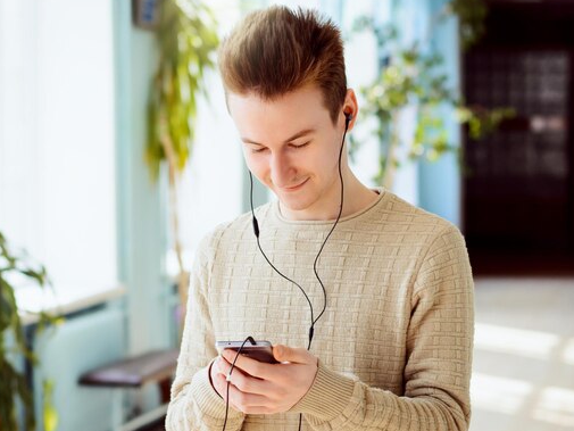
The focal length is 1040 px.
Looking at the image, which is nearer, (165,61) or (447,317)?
(447,317)

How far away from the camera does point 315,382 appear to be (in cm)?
154

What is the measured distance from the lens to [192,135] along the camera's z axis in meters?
6.20

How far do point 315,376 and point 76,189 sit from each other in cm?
470

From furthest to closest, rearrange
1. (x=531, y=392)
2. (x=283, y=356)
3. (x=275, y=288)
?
(x=531, y=392), (x=275, y=288), (x=283, y=356)

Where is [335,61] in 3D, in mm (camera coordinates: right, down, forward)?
(77, -243, 1659)

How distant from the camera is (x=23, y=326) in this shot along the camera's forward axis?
17.0 ft

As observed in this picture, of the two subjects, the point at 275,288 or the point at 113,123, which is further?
the point at 113,123

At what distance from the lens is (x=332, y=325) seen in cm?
173

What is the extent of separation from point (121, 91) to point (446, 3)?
24.3ft

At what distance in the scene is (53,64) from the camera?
19.4 ft

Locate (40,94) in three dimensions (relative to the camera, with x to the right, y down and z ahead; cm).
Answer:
(-138, -67, 580)

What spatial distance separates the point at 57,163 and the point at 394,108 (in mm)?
4134

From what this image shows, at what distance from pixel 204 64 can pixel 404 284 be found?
4.64 metres

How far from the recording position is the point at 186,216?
7169 millimetres

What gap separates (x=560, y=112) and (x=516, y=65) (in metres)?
1.03

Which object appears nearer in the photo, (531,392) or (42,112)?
(42,112)

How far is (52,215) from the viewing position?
5992 millimetres

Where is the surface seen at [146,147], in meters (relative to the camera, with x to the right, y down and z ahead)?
(-0.84, -0.41, 6.21)

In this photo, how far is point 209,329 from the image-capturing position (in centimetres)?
185

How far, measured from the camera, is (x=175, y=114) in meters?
6.11

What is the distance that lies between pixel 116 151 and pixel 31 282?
3.07 feet

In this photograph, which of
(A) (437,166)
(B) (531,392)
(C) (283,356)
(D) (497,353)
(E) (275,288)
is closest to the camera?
(C) (283,356)
